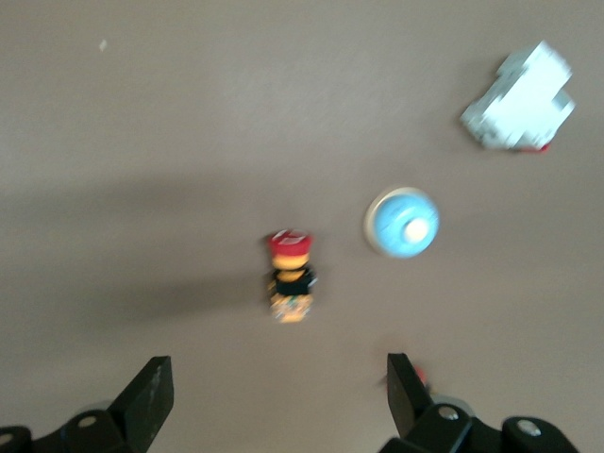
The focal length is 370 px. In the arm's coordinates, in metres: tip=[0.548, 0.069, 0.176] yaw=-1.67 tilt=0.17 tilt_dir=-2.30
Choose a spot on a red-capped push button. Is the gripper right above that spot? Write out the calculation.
Red-capped push button: at (290, 277)
Spot straight below the gripper: (264, 252)
Gap right in the image ≈ 0.022 m
Gap up in the image ≈ -0.017 m
Image right, in the arm's axes = (cos(yaw), sin(yaw)) = (cos(-1.67), sin(-1.67)) = (-0.099, -0.995)
Image up, in the arm's axes = (-sin(yaw), cos(yaw)) = (0.995, -0.099)
Move = gap right × image right + gap up × image up = 0.022 × (-0.099, -0.995) + (-0.017) × (0.995, -0.099) = (-0.019, -0.020) m
Goal = tip + move = (0.548, 0.069) + (-0.019, -0.020) = (0.529, 0.049) m
Distance to move = √((-0.019)² + (-0.020)²) = 0.028 m
Lined up (within 0.02 m)? 0.028 ≥ 0.02, so no
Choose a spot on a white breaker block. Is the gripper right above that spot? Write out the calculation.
White breaker block: at (519, 99)
Spot straight below the gripper: (264, 252)
Gap right in the image ≈ 0.221 m
Gap up in the image ≈ 0.133 m
Image right, in the arm's axes = (cos(yaw), sin(yaw)) = (cos(-1.67), sin(-1.67)) = (-0.099, -0.995)
Image up, in the arm's axes = (-sin(yaw), cos(yaw)) = (0.995, -0.099)
Move = gap right × image right + gap up × image up = 0.221 × (-0.099, -0.995) + 0.133 × (0.995, -0.099) = (0.110, -0.233) m
Goal = tip + move = (0.548, 0.069) + (0.110, -0.233) = (0.658, -0.164) m
Distance to move = √(0.110² + (-0.233)²) = 0.258 m
Lined up (within 0.02 m)? 0.258 ≥ 0.02, so no
